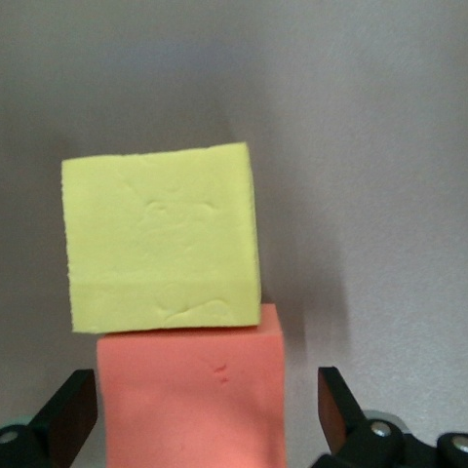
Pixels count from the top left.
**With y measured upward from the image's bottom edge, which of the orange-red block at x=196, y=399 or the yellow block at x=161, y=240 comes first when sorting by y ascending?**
The orange-red block.

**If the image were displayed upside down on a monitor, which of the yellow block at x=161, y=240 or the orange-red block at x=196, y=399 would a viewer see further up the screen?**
The orange-red block.

